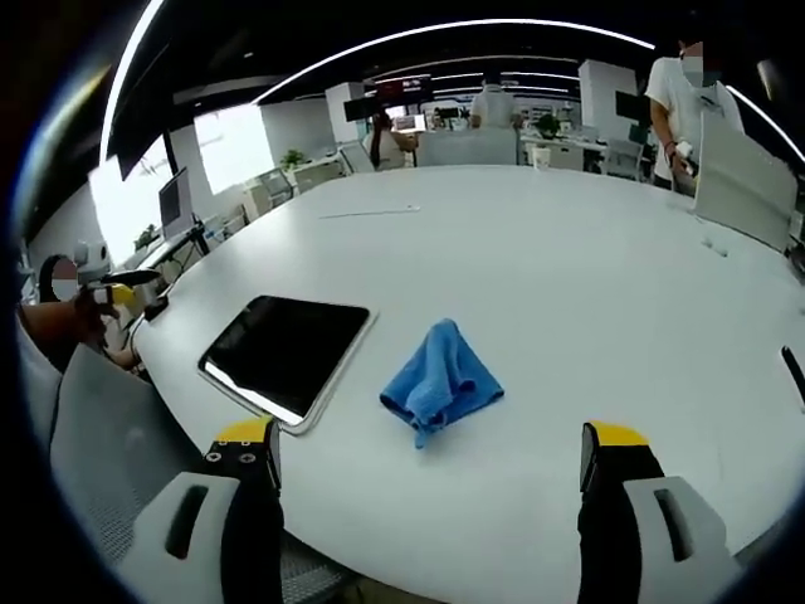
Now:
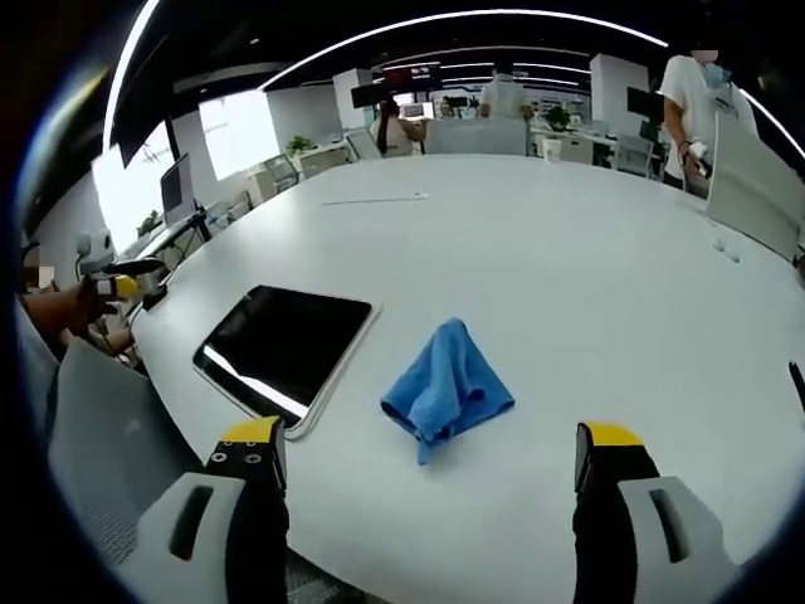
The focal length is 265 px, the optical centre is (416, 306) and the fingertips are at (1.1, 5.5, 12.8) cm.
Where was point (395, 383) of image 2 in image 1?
[393, 378]
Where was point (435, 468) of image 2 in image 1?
[432, 452]
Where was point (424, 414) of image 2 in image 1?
[419, 402]
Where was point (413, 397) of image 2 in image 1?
[409, 389]
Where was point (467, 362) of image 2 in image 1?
[459, 357]
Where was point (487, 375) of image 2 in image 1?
[478, 369]
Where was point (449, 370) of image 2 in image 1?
[442, 365]
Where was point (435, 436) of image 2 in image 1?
[430, 420]
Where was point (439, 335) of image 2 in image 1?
[433, 334]
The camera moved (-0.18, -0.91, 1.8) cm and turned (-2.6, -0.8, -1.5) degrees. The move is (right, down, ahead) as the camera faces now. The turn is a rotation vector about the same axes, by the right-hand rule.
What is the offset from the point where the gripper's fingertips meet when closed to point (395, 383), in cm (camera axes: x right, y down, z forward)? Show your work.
In image 1: (393, 378)
Lens distortion: small
Without the rotation = (393, 378) rotated by (2.6, 0.8, 1.5) degrees = (395, 365)
Parallax in y = 365 - 383 = -18 px
Pixels from centre = 365 - 306 = 59 px
Depth = (focal length · move down - pixels from centre · move ahead) / parallax = (265 · (-0.91) - 59 · 1.8) / (-18) = (-241.15 - 106.2) / (-18) = -347.35 / (-18) = 19.3 cm
Right of the camera ≈ -1.6 cm
Down from the camera ≈ 5.8 cm
From the fingertips = (right, down, depth) - fingertips = (-1.6, 5.8, 19.3) - (1.1, 5.5, 12.8) = (-2.7, 0.3, 6.5) cm
Would closing now pinch that exact spot? no
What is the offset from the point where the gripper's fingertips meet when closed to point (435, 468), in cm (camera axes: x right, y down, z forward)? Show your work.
In image 1: (432, 452)
Lens distortion: too large to triangulate
Estimated depth ≈ 14.7 cm
Right of the camera ≈ 1.2 cm
Down from the camera ≈ 10.4 cm
From the fingertips = (right, down, depth) - fingertips = (1.2, 10.4, 14.7) - (1.1, 5.5, 12.8) = (0.1, 4.9, 1.9) cm
Would closing now pinch that exact spot? no
